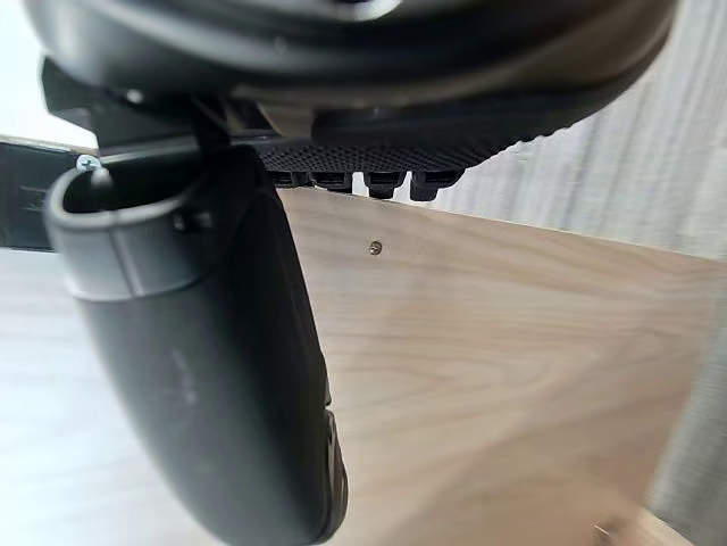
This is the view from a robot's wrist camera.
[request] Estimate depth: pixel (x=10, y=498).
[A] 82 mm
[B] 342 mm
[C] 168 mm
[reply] [C] 168 mm
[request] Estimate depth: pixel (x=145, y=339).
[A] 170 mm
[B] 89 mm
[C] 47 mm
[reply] [C] 47 mm
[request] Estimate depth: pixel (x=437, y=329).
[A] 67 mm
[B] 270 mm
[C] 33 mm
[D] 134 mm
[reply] [B] 270 mm
